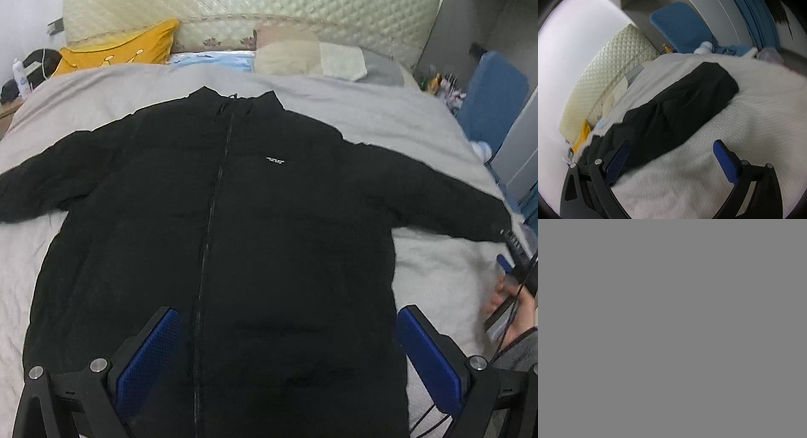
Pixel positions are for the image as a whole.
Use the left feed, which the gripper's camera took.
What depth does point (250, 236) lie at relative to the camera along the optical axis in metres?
0.363

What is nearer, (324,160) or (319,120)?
(324,160)

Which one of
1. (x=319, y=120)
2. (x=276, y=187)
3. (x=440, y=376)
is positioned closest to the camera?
(x=440, y=376)

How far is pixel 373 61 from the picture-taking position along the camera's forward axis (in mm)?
813

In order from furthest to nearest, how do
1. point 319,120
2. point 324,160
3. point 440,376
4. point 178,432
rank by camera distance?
point 319,120, point 324,160, point 178,432, point 440,376

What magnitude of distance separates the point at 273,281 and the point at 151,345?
0.248 meters

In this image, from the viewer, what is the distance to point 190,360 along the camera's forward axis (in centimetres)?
26.2

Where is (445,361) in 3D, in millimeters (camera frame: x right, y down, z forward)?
(57, 46, 61)

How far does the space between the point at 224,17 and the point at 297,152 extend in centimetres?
85.3

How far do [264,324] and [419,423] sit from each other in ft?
0.952

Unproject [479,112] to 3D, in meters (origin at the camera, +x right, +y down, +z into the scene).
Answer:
(0.838, -0.452, 0.740)

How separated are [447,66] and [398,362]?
57.47 inches

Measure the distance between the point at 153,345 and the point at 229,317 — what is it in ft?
0.721

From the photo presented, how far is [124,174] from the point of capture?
0.426 metres

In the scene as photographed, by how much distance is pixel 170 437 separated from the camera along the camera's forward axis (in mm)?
206

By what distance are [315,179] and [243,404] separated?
0.363m

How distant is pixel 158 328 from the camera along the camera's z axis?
90 mm

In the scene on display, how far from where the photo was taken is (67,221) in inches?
14.87

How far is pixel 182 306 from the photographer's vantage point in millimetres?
301

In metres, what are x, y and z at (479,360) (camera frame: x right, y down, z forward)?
(0.069, 0.046, 0.056)

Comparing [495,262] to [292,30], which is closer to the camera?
[495,262]

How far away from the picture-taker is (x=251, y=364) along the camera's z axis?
0.260 metres
